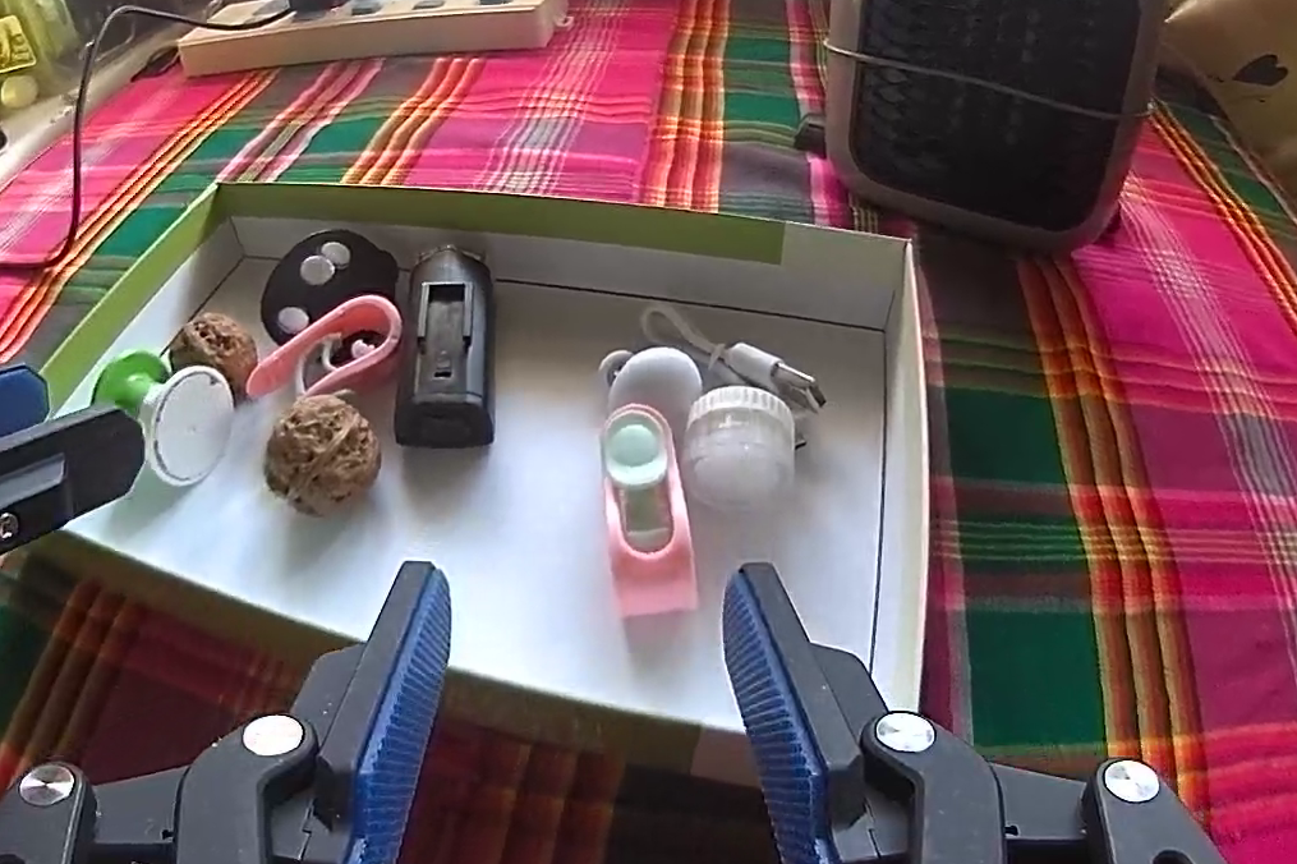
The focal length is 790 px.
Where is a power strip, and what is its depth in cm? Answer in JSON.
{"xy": [382, 22], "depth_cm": 41.1}
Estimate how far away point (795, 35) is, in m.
0.413
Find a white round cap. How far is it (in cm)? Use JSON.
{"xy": [736, 444], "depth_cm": 17.7}
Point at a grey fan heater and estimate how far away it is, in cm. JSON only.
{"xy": [1002, 41], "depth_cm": 20.9}
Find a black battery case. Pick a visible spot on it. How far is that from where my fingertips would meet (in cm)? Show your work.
Where the fingertips would meet: pixel (585, 603), depth ≈ 12.9 cm
Black battery case: pixel (446, 361), depth ≈ 20.8 cm
Ahead = object depth − fingertip depth = 20.8 − 12.9 = 7.9 cm
Right of the fingertips ≈ -3.6 cm
Down from the fingertips ≈ -4.3 cm
Straight-line distance = √(ahead² + right² + down²) = √(7.9² + (-3.6)² + (-4.3)²) = 9.7 cm
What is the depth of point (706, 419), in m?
0.182
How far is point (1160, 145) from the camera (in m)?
0.328
